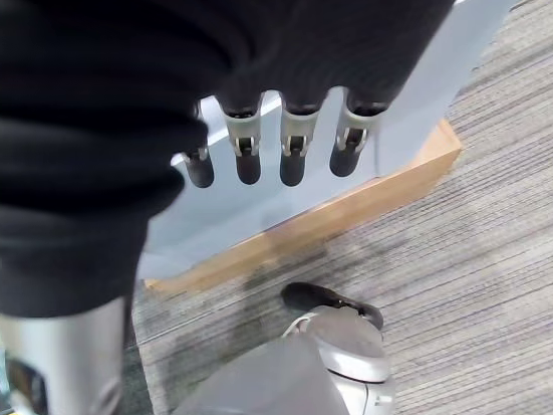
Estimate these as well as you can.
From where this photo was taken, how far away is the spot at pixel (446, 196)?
Its depth is about 66.7 cm.
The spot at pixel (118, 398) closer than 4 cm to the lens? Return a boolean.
false
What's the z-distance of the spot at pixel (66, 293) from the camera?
6.0 cm, roughly.
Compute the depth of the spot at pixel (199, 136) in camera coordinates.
Somewhere near 7.6 cm.
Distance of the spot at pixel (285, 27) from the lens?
I'd say 7.2 cm.
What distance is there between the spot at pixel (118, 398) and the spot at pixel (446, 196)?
Approximately 69.8 cm.
